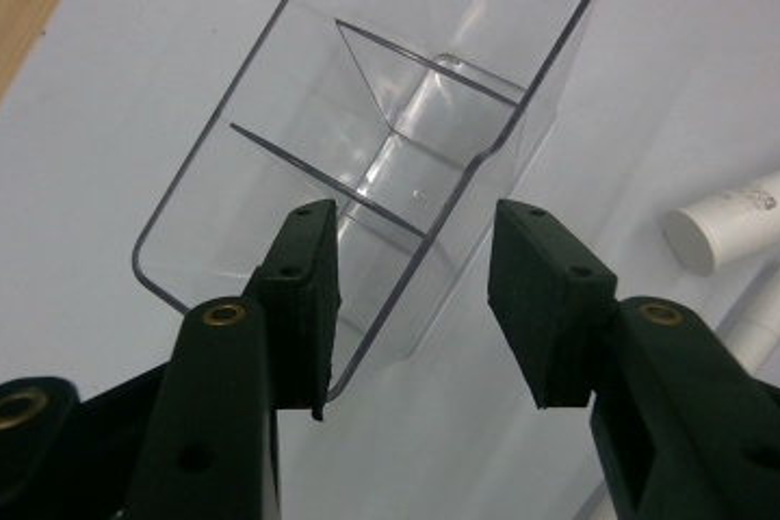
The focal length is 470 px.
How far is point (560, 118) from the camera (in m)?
0.195
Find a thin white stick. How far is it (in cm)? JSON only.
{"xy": [770, 310], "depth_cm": 16.5}
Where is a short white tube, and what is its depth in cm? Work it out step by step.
Position in the image: (757, 204)
Endpoints: (749, 182), (773, 243)
Apparent size = √((773 - 749)² + (243 - 182)²) = 66 px
Actual size ≈ 2.2 cm
Depth = focal length · actual size / apparent size = 470 · 2.2 / 66 = 15.7 cm
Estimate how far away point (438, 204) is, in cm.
20.2
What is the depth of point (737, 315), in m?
0.174
